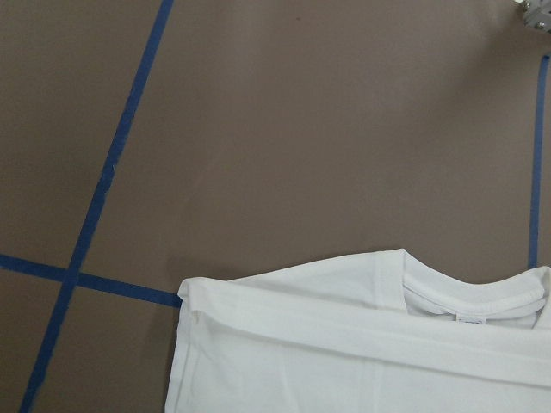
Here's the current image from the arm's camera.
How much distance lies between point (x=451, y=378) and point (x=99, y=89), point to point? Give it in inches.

Roughly 15.2 inches.

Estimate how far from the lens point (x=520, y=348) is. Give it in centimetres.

Roughly 36.1 centimetres.

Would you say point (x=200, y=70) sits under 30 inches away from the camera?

Yes.

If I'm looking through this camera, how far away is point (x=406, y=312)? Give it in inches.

Roughly 13.6 inches.

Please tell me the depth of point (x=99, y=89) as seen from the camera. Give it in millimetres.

Roughly 335 millimetres.

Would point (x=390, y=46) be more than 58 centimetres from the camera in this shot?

No.

